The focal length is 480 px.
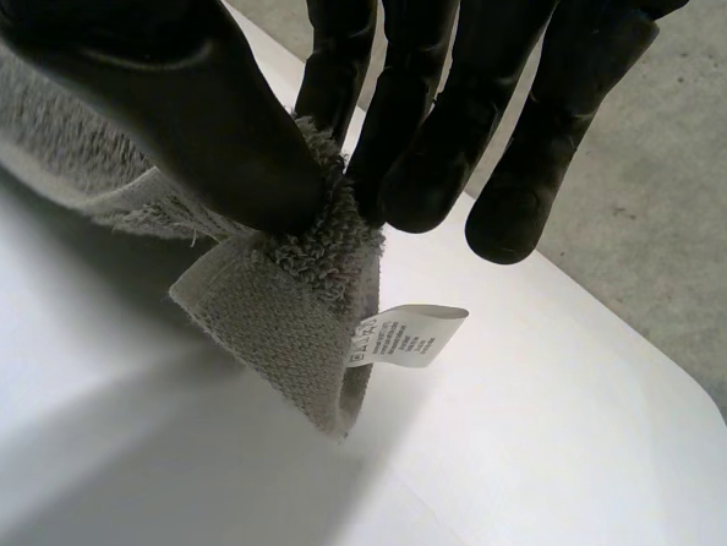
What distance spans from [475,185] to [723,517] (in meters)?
0.47

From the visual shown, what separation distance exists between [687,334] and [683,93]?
11.89 inches

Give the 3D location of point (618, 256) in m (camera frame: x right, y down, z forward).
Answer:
(0.339, -0.022, 0.645)

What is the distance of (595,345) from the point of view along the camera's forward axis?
0.51m

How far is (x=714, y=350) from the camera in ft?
2.04

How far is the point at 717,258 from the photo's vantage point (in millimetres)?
598

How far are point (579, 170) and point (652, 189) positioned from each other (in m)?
0.09

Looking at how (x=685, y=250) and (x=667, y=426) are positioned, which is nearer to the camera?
(x=667, y=426)

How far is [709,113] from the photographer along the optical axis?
1.861ft

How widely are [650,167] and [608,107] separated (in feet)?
0.30

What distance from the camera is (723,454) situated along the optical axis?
1.561ft

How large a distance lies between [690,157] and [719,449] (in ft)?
1.10

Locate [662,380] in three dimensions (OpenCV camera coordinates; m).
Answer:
(0.335, 0.120, 0.546)

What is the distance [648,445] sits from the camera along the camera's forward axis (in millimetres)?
381

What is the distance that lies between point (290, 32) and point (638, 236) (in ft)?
1.97

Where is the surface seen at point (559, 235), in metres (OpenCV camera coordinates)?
(0.271, -0.052, 0.670)

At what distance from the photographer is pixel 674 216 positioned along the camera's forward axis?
60.7 centimetres

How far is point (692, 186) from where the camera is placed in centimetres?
59.2

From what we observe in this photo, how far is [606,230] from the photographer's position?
0.64 meters
